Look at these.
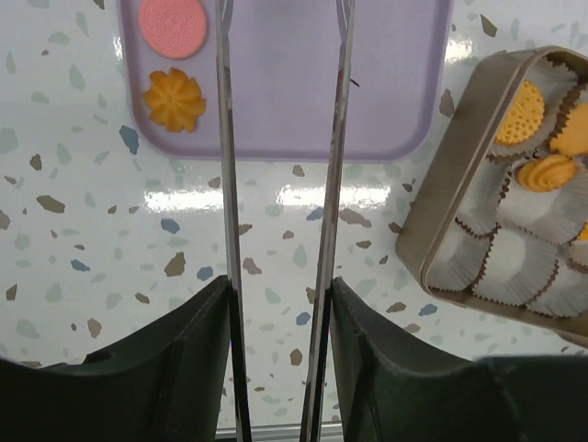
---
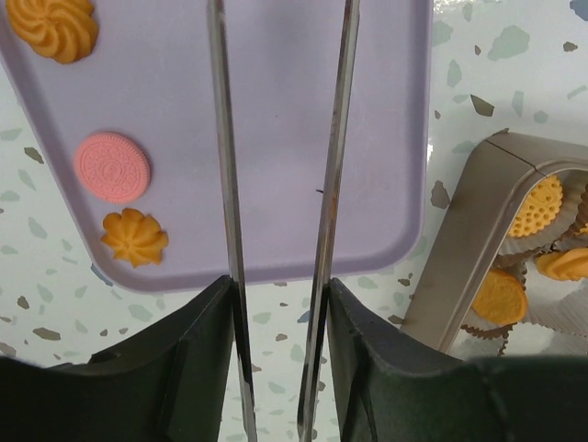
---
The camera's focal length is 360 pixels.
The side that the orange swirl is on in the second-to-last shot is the right.
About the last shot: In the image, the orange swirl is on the left.
